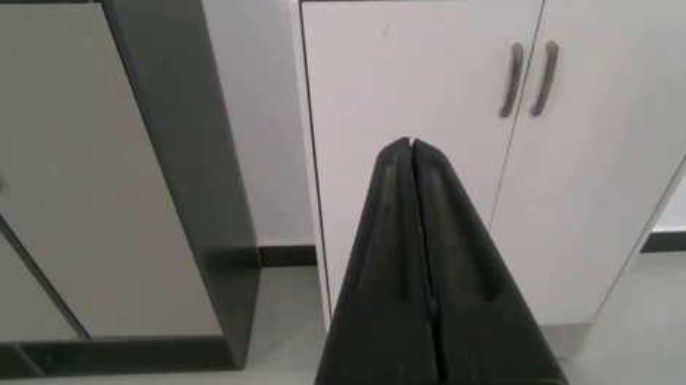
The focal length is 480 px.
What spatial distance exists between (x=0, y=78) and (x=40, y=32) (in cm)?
8.0

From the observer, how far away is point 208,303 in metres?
0.792

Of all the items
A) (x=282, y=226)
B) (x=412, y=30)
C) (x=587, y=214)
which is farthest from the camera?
(x=282, y=226)

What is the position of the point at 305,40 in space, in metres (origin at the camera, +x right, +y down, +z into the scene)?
(-0.040, -0.166, 0.513)

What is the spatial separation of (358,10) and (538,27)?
0.200 metres

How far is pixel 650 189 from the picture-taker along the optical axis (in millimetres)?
652

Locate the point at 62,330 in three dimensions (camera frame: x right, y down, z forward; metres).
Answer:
(-0.474, 0.233, 0.835)

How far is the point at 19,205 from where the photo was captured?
2.120 feet

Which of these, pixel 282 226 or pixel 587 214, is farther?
pixel 282 226

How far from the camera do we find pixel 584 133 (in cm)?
59.7

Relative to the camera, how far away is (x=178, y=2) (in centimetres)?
64.3

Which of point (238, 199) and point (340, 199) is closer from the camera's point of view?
point (340, 199)

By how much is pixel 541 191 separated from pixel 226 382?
681mm

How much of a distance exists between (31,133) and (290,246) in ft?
1.988

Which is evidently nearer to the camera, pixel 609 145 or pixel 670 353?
pixel 609 145

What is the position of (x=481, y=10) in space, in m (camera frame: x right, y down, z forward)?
(0.149, -0.195, 0.491)

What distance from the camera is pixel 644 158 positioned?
0.620 metres

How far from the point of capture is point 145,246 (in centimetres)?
69.9

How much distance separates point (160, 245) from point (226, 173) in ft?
0.683

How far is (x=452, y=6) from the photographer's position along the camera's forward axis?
0.491 metres

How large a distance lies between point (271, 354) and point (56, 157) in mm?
566

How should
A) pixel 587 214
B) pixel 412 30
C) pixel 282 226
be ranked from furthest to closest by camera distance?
1. pixel 282 226
2. pixel 587 214
3. pixel 412 30

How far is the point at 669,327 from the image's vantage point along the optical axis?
97.0 centimetres
